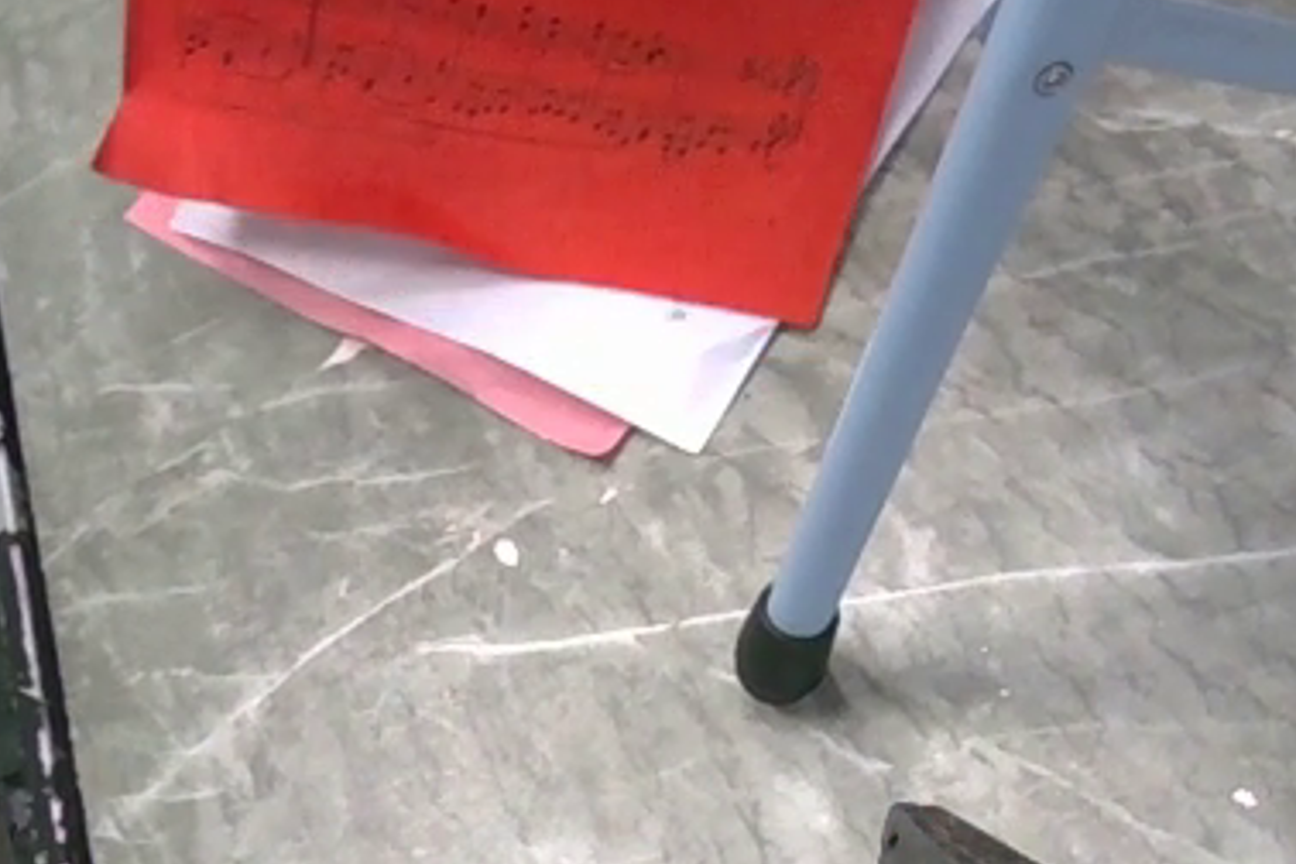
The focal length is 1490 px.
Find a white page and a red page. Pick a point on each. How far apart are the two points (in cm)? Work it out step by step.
White page: pixel (653, 358), depth ~ 36.4 cm
Red page: pixel (522, 49), depth ~ 37.2 cm
Offset across the image ~ 8.5 cm
Depth offset = 37.2 - 36.4 = 0.8 cm
Straight-line distance = sqrt(offset across the image**2 + depth offset**2) = sqrt(8.5**2 + 0.8**2) = 8.5 cm
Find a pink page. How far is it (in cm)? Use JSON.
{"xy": [512, 392], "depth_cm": 38.3}
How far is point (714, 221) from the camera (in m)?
0.36
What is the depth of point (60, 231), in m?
0.49
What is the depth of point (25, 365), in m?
0.47
